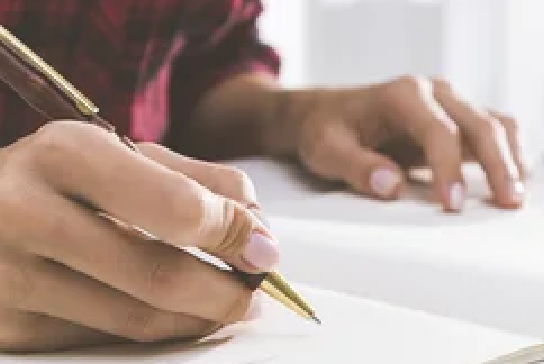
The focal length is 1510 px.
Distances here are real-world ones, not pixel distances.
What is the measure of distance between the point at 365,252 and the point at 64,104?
20 centimetres

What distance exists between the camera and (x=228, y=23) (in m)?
1.28

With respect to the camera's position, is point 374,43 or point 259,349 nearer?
point 259,349

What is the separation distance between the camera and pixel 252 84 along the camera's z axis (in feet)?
4.20

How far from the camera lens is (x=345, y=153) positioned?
1012 mm

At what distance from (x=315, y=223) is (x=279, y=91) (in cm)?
35

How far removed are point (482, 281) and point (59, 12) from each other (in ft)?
1.47

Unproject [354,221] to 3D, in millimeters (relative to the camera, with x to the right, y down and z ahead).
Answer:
(48, 23, 893)

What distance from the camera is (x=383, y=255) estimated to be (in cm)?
77

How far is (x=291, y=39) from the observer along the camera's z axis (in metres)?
2.73

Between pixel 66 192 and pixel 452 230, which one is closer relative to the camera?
pixel 66 192

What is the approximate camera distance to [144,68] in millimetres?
1126

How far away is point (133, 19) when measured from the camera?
109cm

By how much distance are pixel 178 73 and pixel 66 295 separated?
79 centimetres

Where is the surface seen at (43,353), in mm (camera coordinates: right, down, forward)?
(-91, 69, 597)

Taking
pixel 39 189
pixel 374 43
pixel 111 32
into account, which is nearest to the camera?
pixel 39 189

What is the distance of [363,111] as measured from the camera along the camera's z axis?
106 cm

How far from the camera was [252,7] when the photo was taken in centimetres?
133

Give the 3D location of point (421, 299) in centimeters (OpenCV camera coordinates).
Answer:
(7, 5, 69)

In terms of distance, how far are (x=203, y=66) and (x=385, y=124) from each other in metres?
0.35

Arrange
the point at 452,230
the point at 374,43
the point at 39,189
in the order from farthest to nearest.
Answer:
the point at 374,43, the point at 452,230, the point at 39,189

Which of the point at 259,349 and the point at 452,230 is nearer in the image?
the point at 259,349

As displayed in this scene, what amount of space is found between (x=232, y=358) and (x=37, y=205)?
0.32 feet
